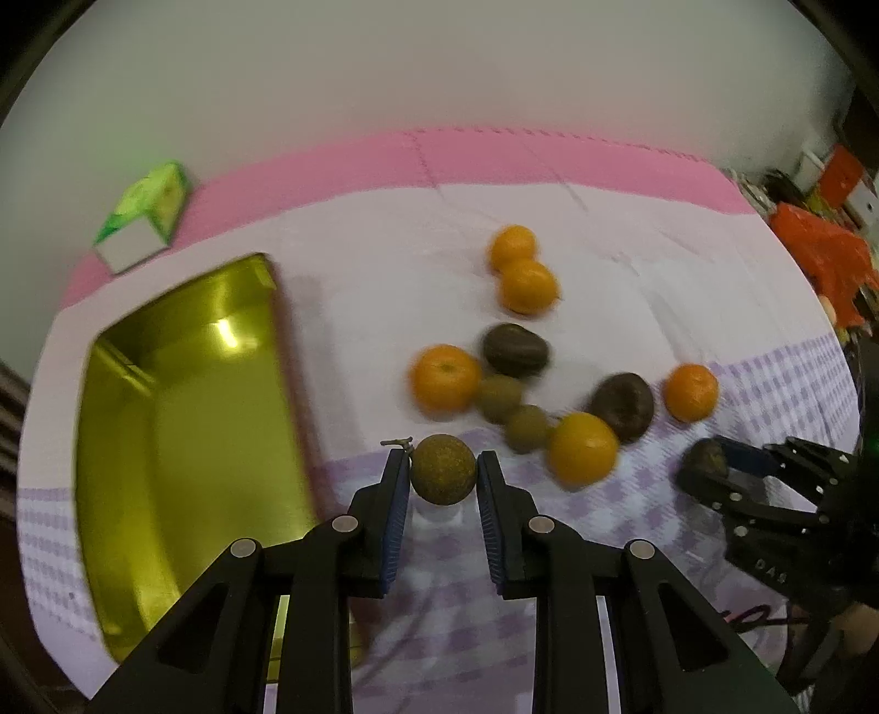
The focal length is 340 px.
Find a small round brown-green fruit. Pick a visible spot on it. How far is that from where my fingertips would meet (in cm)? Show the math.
Where the fingertips would meet: at (440, 459), depth ≈ 13.1 cm
Small round brown-green fruit: at (443, 478), depth ≈ 11.3 cm
Ahead = object depth − fingertip depth = 11.3 − 13.1 = -1.8 cm
Right of the fingertips ≈ 0.1 cm
Down from the fingertips ≈ 0.2 cm
Total distance = √(ahead² + right² + down²) = √((-1.8)² + 0.1² + 0.2²) = 1.8 cm
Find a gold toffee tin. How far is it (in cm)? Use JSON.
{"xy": [193, 429], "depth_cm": 17.7}
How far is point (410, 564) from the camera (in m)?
0.152
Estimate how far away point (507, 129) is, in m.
0.374
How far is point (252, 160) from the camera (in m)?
0.326
